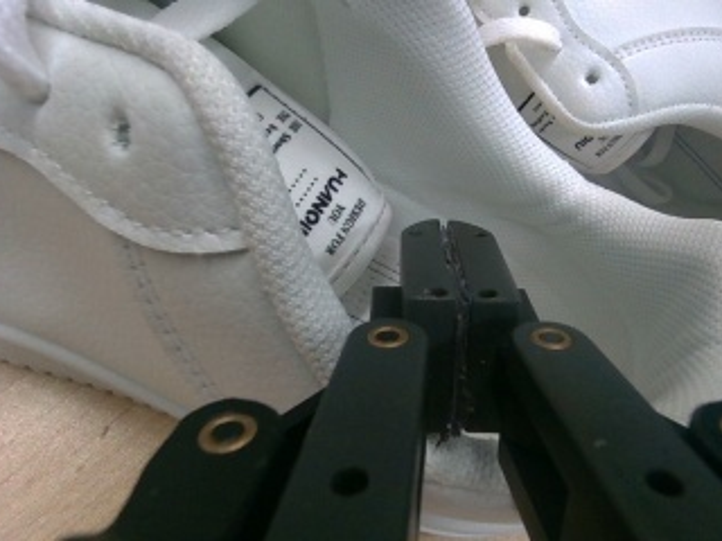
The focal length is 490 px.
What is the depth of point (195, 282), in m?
0.09
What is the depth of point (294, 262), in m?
0.09
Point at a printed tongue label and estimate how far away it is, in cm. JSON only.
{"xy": [339, 217], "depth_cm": 12.9}
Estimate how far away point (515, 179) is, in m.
0.12
